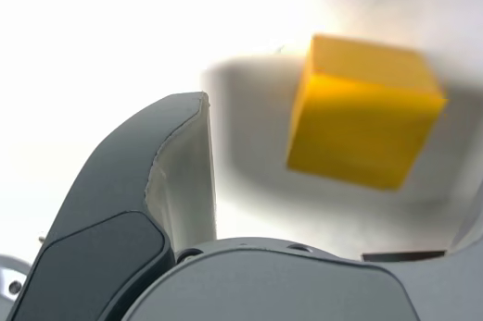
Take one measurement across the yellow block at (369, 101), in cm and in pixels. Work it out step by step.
Physical size ~ 5.2 cm
Edge pixels: (352, 182), (382, 46)
Apparent size = sqrt((382 - 352)**2 + (182 - 46)**2) = 139 px
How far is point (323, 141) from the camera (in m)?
0.125
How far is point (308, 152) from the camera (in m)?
0.129
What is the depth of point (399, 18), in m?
0.133
